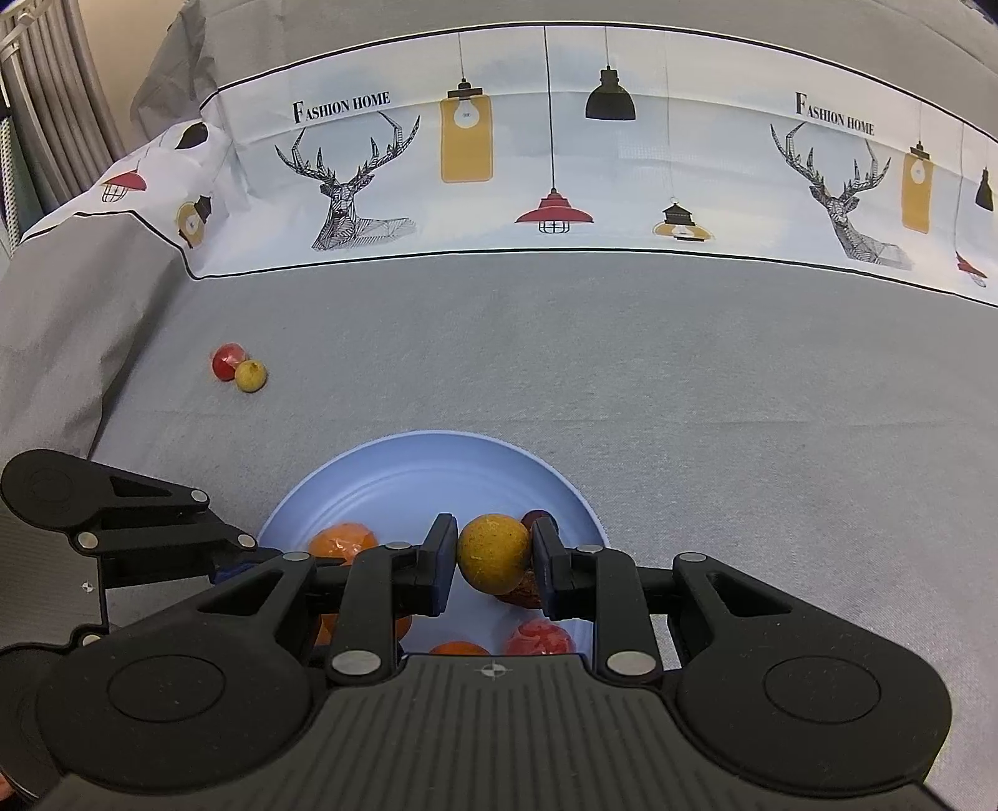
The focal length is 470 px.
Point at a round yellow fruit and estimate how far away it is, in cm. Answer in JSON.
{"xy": [493, 544], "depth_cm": 13.6}
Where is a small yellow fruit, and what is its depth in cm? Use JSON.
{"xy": [251, 373], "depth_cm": 34.2}
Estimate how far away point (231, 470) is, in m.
0.304
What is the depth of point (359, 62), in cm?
41.9
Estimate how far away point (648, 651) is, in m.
0.061
